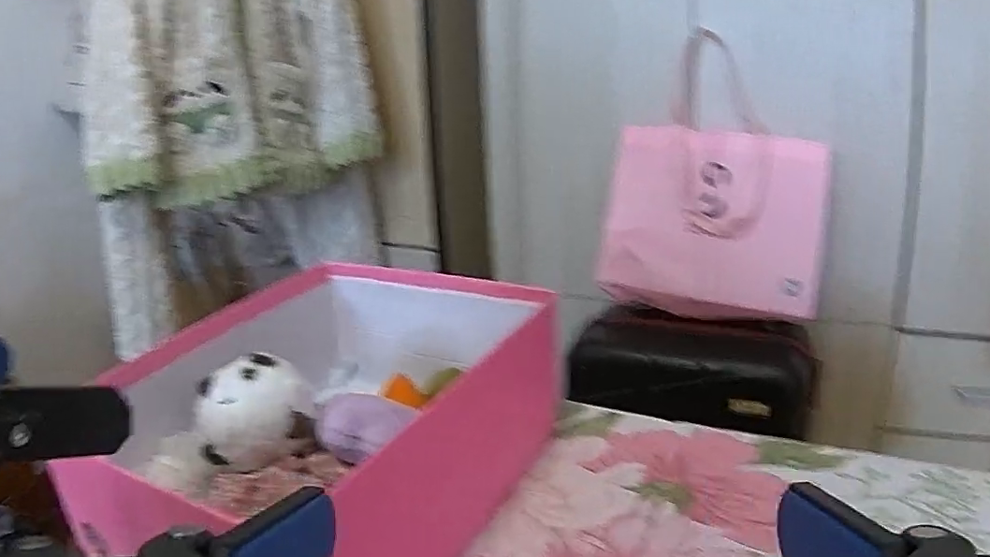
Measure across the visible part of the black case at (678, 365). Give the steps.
Real size ≈ 35.6 cm
Edge pixels: (571, 351), (816, 384)
Size in pixels = sqrt((816 - 571)^2 + (384 - 351)^2) = 247 px
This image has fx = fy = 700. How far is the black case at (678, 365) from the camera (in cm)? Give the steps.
Depth = focal length * real size / size in pixels = 700 * 35.6 / 247 = 100.9 cm
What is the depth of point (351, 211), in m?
1.342
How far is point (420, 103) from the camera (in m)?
1.284
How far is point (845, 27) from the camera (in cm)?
90.3
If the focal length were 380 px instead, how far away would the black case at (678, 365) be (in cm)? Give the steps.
Depth = focal length * real size / size in pixels = 380 * 35.6 / 247 = 54.8 cm
